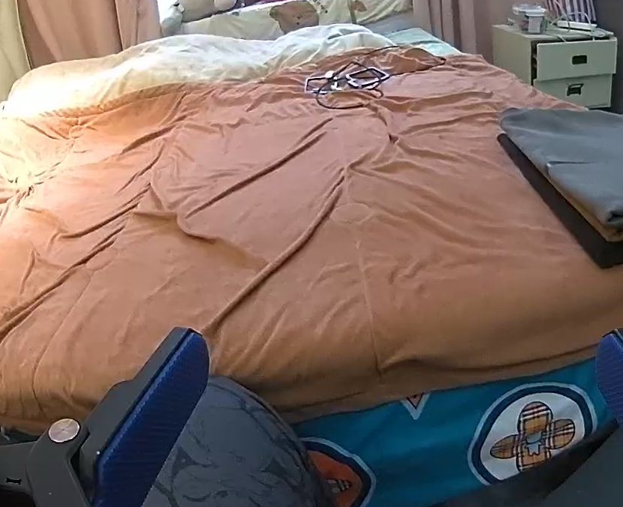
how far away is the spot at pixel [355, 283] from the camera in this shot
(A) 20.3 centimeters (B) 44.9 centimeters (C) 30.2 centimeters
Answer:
(B) 44.9 centimeters
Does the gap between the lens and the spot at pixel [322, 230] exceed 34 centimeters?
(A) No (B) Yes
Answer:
(B) Yes
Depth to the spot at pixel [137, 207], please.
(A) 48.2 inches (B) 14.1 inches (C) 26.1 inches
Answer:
(C) 26.1 inches
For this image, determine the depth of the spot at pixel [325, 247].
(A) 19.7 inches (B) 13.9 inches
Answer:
(A) 19.7 inches
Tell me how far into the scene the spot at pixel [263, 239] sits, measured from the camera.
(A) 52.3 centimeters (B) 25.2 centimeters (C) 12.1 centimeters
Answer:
(A) 52.3 centimeters
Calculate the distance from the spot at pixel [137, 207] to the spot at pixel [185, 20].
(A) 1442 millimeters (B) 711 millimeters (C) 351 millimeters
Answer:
(A) 1442 millimeters
